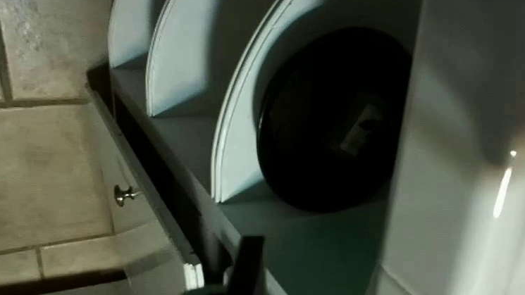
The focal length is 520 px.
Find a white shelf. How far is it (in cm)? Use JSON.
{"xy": [238, 158], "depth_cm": 50.3}
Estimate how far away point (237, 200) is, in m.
0.52
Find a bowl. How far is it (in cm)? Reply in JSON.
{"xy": [337, 122], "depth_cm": 50.4}
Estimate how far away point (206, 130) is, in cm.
68.9
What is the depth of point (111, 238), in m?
1.12
